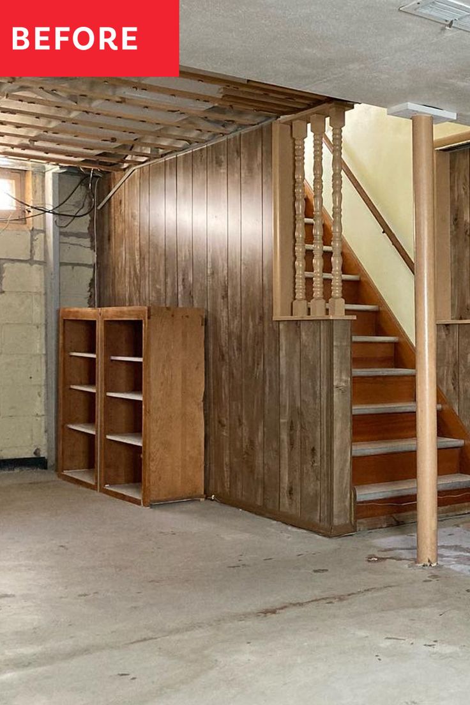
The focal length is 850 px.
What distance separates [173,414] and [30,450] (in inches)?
72.0

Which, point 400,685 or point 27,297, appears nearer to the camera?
point 400,685

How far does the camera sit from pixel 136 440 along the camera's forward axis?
18.2ft

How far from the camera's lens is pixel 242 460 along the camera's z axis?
525 centimetres

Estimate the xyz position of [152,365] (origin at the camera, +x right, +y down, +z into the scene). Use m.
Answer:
(-0.52, 0.08, 5.35)

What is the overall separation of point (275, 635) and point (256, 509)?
6.67 ft

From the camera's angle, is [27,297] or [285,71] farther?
[27,297]

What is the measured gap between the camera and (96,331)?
621 cm

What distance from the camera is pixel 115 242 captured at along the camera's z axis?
6.64 m

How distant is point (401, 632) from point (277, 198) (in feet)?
8.69

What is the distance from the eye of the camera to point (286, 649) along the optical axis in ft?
9.64

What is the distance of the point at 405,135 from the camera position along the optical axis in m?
5.85

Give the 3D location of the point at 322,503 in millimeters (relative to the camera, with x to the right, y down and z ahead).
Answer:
(472, 818, 4605)

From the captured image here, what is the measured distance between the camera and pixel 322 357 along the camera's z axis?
4.61 meters

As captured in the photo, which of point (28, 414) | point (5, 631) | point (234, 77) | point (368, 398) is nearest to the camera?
point (5, 631)

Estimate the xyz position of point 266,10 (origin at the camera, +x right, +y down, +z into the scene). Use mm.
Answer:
(105, -1131, 2811)

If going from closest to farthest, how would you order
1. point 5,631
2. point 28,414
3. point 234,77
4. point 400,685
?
point 400,685
point 5,631
point 234,77
point 28,414

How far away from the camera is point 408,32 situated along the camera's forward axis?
119 inches

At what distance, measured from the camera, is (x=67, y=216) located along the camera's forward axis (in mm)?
6828

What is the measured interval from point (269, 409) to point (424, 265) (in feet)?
4.69

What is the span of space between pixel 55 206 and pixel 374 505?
3.60m

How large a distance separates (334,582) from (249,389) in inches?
67.0

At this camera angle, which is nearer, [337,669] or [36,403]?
[337,669]
